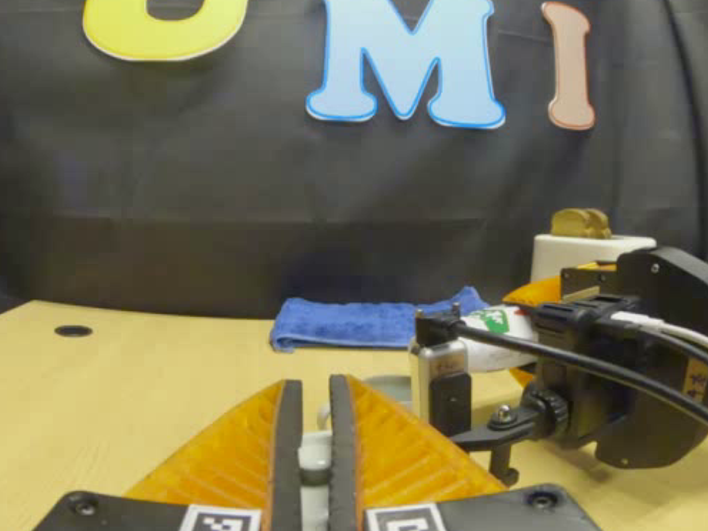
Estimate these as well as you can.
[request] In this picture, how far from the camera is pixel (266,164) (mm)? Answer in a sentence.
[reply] The scene depth at pixel (266,164) is 731mm.
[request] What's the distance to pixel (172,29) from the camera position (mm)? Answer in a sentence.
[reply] The z-distance from the camera to pixel (172,29) is 646mm.
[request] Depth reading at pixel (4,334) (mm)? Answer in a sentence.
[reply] The distance between the lens and pixel (4,334) is 512mm.
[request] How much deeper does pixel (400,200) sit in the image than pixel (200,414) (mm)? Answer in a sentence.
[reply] Pixel (400,200) sits deeper in the scene than pixel (200,414), by 375mm.
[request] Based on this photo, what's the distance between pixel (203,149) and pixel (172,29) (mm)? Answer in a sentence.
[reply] Pixel (172,29) lies at a distance from pixel (203,149) of about 260mm.
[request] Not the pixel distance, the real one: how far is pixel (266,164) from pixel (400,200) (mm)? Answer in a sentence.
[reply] Measured in 3D, the distance from pixel (266,164) to pixel (400,200) is 243mm.
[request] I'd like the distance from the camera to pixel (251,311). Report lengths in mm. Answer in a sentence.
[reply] Along the camera's viewing axis, pixel (251,311) is 795mm out.
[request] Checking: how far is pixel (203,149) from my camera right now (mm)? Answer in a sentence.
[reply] Pixel (203,149) lies at roughly 704mm from the camera.
